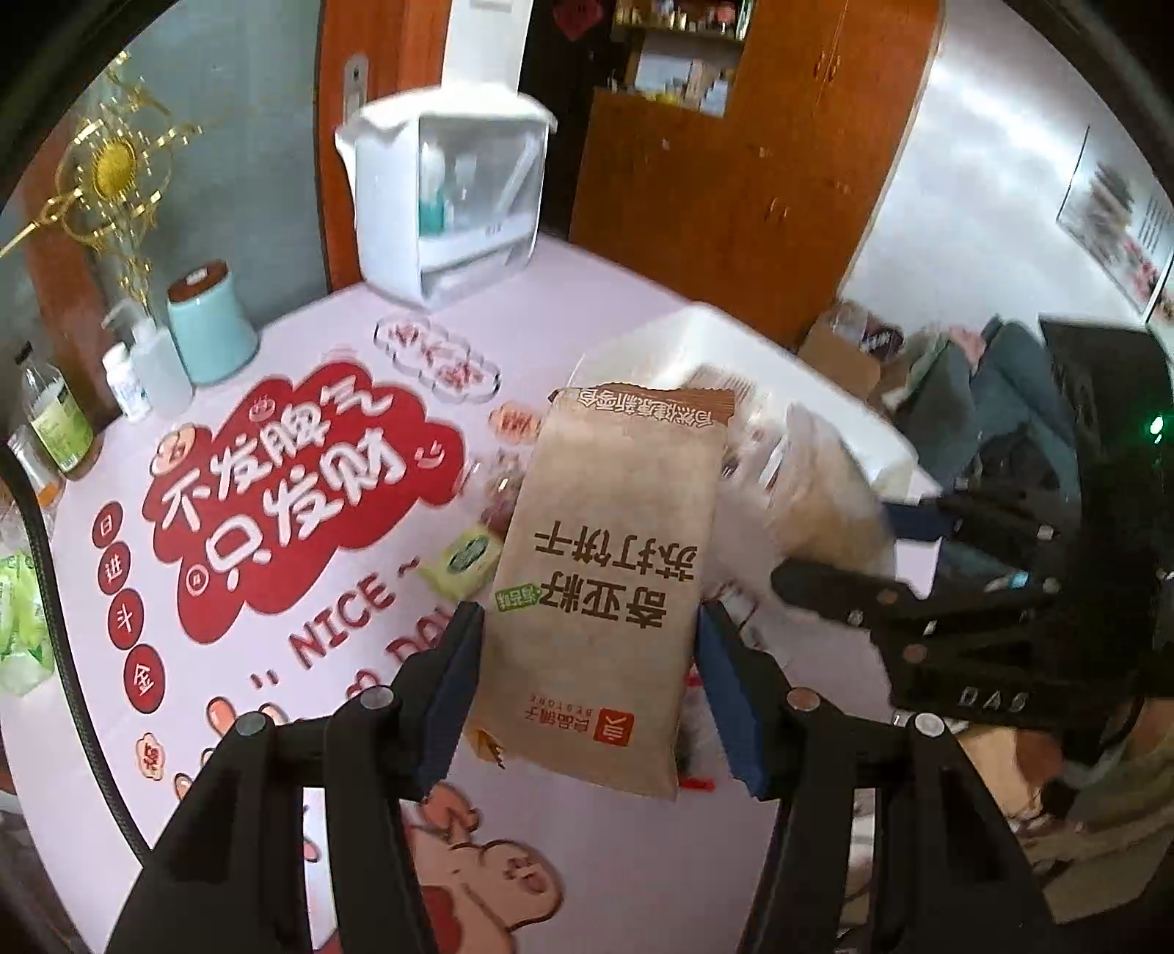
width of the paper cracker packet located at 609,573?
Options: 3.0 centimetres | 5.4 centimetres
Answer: 5.4 centimetres
